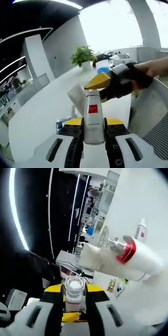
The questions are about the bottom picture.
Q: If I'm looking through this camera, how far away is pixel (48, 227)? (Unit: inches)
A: 107.4 in.
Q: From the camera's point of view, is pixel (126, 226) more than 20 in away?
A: No.
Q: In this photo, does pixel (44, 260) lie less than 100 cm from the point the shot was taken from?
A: Yes.
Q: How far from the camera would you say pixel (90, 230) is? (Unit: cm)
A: 290.2 cm.
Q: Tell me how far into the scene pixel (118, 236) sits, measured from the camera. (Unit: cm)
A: 41.5 cm.
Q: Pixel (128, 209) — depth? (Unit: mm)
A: 319 mm.
